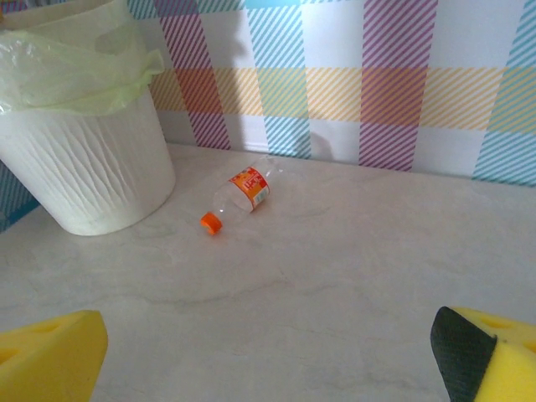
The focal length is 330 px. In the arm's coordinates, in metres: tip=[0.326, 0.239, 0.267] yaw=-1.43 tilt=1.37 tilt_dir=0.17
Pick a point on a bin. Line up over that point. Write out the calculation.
Bin: at (85, 160)
Spot straight below the gripper: below the image
Offset right in the image: about -0.267 m
Offset up in the image: about 0.336 m
Image right, in the arm's axes = (cos(yaw), sin(yaw)) = (cos(-1.43), sin(-1.43)) = (0.140, -0.990)
Image up, in the arm's axes = (-sin(yaw), cos(yaw)) = (0.990, 0.140)
Move = offset right * image right + offset up * image up = -0.267 * (0.140, -0.990) + 0.336 * (0.990, 0.140) = (0.295, 0.311) m
Goal = tip + move = (0.326, 0.239) + (0.295, 0.311) = (0.621, 0.550) m
Length of the move = sqrt(0.295^2 + 0.311^2) = 0.429 m
Lined up to begin with (within 0.02 m)? 0.429 >= 0.02, so no
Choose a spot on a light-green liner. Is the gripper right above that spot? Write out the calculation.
Light-green liner: at (76, 68)
Spot straight below the gripper: below the image
Offset right in the image: about -0.221 m
Offset up in the image: about 0.341 m
Image right, in the arm's axes = (cos(yaw), sin(yaw)) = (cos(-1.43), sin(-1.43)) = (0.140, -0.990)
Image up, in the arm's axes = (-sin(yaw), cos(yaw)) = (0.990, 0.140)
Move = offset right * image right + offset up * image up = -0.221 * (0.140, -0.990) + 0.341 * (0.990, 0.140) = (0.307, 0.267) m
Goal = tip + move = (0.326, 0.239) + (0.307, 0.267) = (0.633, 0.506) m
Length of the move = sqrt(0.307^2 + 0.267^2) = 0.407 m
Lined up (within 0.02 m)? 0.407 >= 0.02, so no
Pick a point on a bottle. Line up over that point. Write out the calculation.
Bottle: at (247, 191)
Spot straight below the gripper: below the image
Offset right in the image: about -0.058 m
Offset up in the image: about 0.347 m
Image right, in the arm's axes = (cos(yaw), sin(yaw)) = (cos(-1.43), sin(-1.43)) = (0.140, -0.990)
Image up, in the arm's axes = (-sin(yaw), cos(yaw)) = (0.990, 0.140)
Move = offset right * image right + offset up * image up = -0.058 * (0.140, -0.990) + 0.347 * (0.990, 0.140) = (0.335, 0.106) m
Goal = tip + move = (0.326, 0.239) + (0.335, 0.106) = (0.661, 0.345) m
Length of the move = sqrt(0.335^2 + 0.106^2) = 0.351 m
Lined up to begin with (within 0.02 m)? 0.351 >= 0.02, so no
